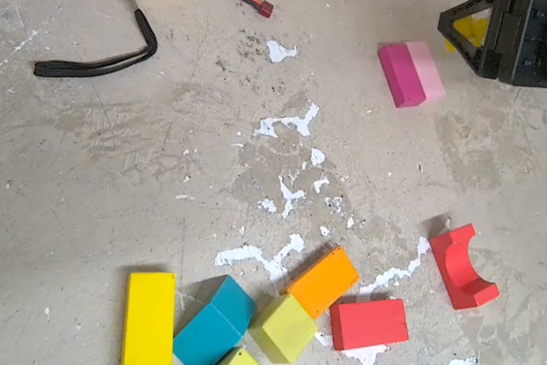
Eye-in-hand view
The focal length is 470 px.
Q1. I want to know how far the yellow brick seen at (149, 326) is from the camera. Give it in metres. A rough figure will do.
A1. approximately 0.29 m

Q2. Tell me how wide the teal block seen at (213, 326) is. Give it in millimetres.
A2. approximately 31 mm

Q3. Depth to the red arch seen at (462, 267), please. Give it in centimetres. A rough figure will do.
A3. approximately 42 cm

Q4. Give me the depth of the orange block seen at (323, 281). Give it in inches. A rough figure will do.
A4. approximately 14 in

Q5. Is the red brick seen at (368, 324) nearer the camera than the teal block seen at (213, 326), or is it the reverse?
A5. the teal block

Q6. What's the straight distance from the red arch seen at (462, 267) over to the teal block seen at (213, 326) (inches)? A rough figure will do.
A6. approximately 9 in

